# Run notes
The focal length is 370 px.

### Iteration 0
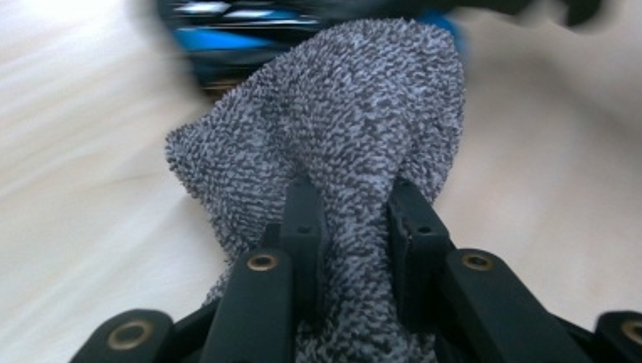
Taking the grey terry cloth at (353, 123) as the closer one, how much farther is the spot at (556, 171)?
103 mm

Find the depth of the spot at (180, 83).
161 mm

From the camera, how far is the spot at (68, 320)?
115 mm

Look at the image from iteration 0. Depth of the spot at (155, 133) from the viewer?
148 mm

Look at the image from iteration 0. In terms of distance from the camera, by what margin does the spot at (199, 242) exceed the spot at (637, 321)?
79 mm


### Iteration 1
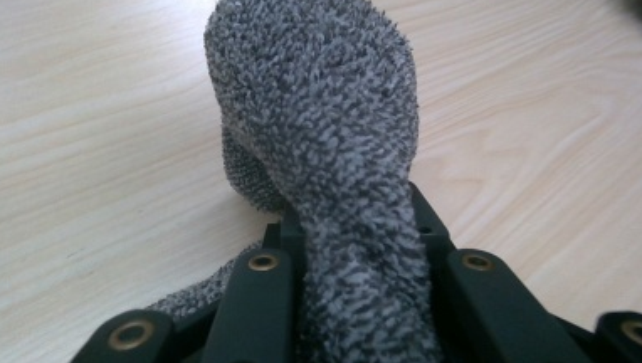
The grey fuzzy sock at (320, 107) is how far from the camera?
80 mm

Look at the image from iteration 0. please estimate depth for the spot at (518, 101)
203 mm

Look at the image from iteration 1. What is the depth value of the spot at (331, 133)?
79 mm

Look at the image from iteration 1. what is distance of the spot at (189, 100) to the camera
190 mm

